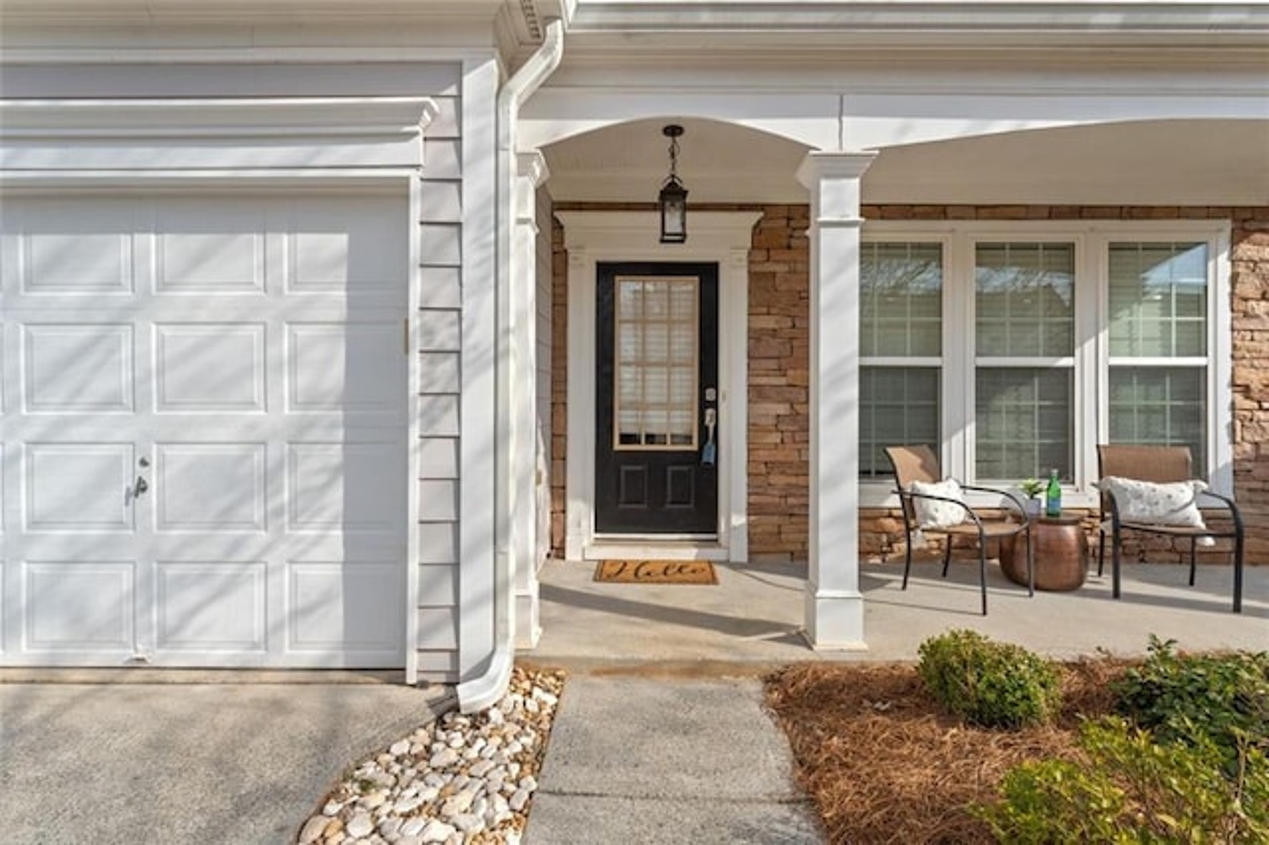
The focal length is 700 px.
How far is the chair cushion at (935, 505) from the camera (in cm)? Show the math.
Endpoints: (913, 507), (965, 508)
True span ≈ 28.4 cm
Span in the image = √((965 − 913)² + (508 − 507)²) = 52 px
Distance = focal length × true span / span in the image = 700 × 28.4 / 52 = 382.3 cm
